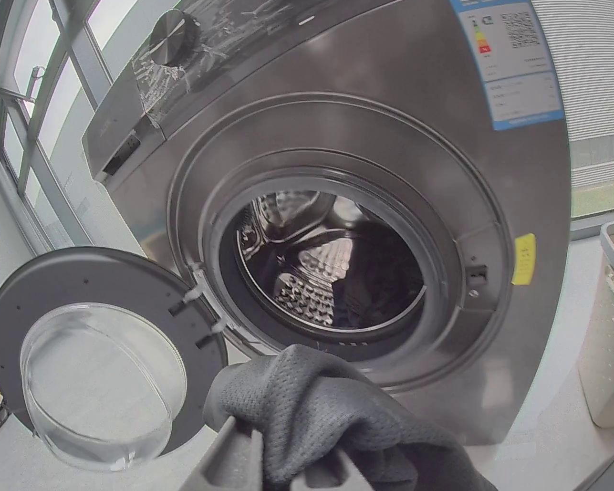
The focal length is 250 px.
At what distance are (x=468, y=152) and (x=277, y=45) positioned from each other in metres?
0.177

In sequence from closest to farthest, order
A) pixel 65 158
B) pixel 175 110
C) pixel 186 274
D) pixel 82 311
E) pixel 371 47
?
pixel 371 47, pixel 175 110, pixel 82 311, pixel 186 274, pixel 65 158

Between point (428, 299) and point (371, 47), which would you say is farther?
point (428, 299)

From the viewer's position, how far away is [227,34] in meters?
0.172

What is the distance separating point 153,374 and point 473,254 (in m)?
0.450

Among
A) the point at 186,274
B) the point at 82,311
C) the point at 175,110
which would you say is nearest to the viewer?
the point at 175,110

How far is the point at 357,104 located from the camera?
0.190 meters

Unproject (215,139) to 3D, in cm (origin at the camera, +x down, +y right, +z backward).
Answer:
(-11.6, -9.5, -24.5)

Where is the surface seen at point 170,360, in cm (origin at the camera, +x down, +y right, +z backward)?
(18.9, -22.1, -34.2)

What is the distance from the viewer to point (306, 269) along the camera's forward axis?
0.646 metres

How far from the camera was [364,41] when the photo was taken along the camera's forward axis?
159mm

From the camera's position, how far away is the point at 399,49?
6.14 inches

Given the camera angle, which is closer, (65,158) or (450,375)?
(450,375)

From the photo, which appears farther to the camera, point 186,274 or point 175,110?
point 186,274

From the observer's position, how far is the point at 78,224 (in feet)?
6.041

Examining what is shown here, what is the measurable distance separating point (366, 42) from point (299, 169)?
12.5cm

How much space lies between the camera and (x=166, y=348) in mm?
341

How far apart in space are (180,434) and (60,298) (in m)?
0.347

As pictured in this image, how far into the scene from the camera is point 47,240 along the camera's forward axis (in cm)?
221.2

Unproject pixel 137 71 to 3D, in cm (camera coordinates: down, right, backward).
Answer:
(-21.4, -19.2, -21.7)

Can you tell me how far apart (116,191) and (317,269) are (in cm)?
47.9

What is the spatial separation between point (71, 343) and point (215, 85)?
411mm

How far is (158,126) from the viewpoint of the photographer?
0.246 m
